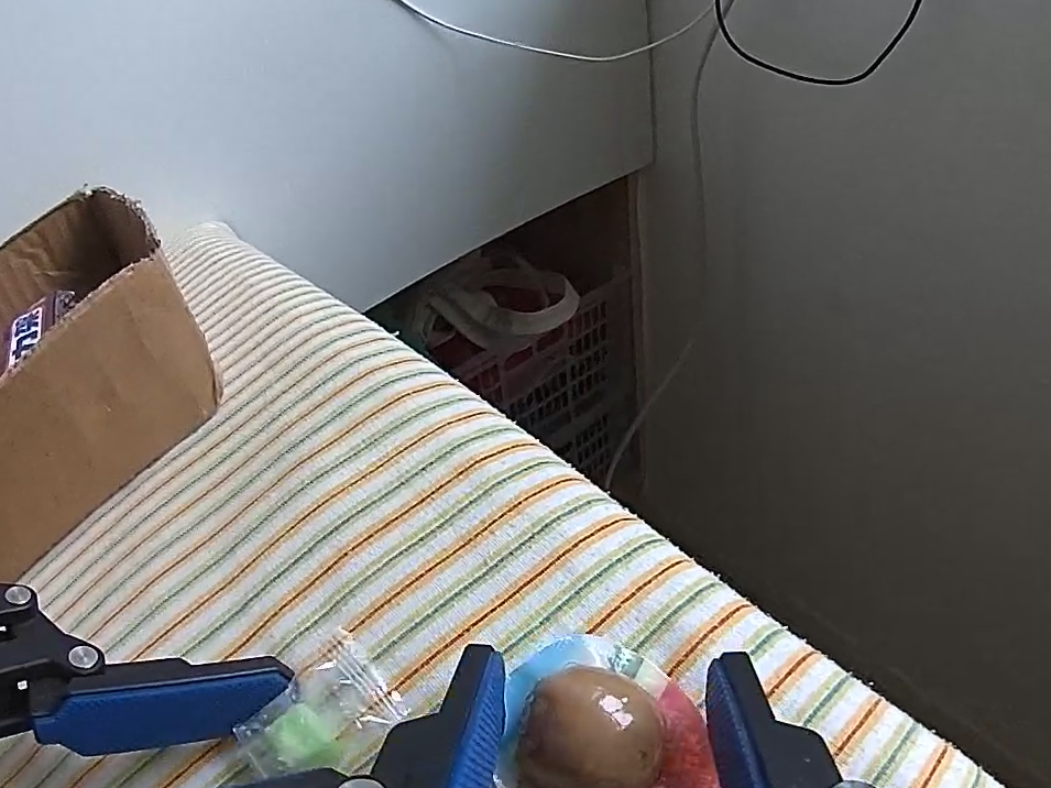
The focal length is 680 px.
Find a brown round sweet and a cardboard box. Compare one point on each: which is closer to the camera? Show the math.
Brown round sweet: pixel (591, 728), depth ≈ 11.3 cm
Cardboard box: pixel (120, 380), depth ≈ 16.5 cm
Compare the depths: 11.3 < 16.5
Closer to the camera: brown round sweet
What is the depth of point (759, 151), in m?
0.478
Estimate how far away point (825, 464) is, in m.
0.632
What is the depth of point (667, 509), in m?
0.929
